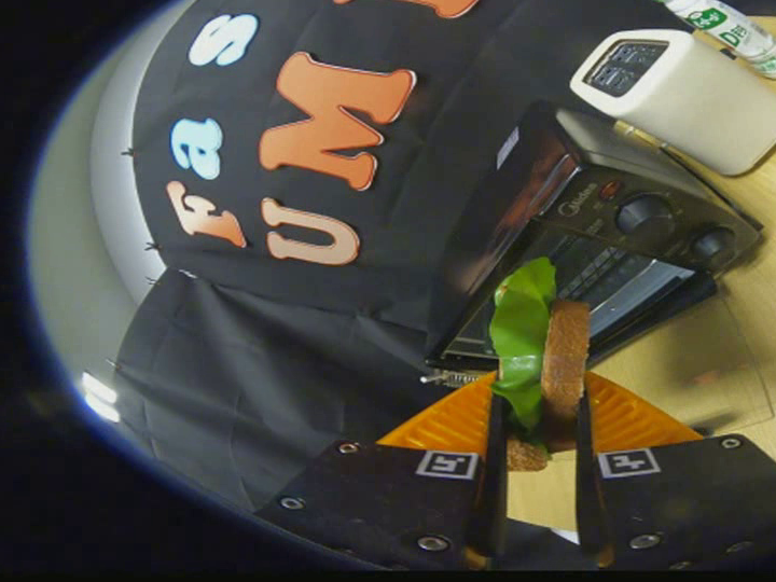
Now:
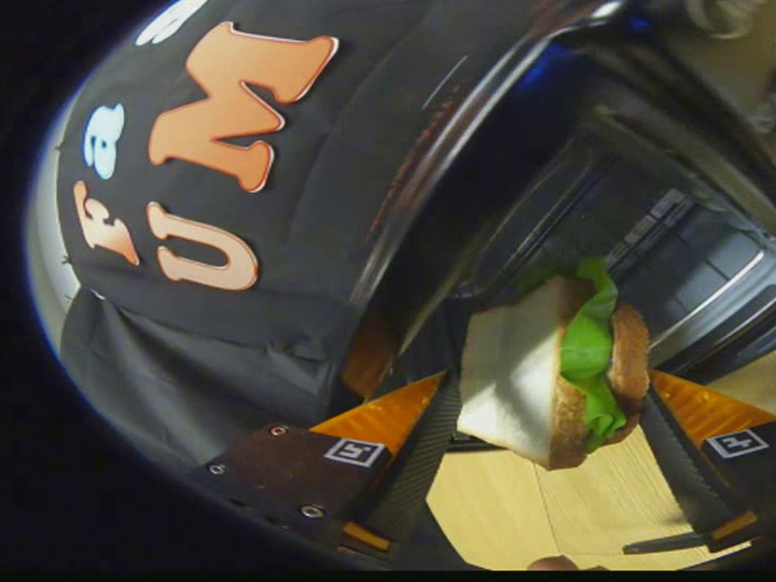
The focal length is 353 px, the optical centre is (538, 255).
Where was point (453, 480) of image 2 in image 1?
hidden
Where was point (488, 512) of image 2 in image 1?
hidden
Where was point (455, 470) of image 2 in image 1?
hidden
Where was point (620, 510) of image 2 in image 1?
hidden
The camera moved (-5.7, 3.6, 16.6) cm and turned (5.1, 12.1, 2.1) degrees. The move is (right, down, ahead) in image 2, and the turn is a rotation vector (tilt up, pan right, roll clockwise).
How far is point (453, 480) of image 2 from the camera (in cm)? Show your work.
Match in image 1: hidden, so can't triangulate
Depth by eye ≈ 41.3 cm
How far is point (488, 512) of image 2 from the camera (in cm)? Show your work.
Match in image 1: hidden, so can't triangulate
Depth by eye ≈ 32.6 cm
